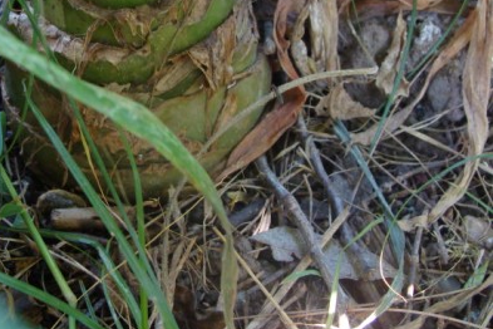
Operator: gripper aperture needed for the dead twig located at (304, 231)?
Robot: 0.2 in
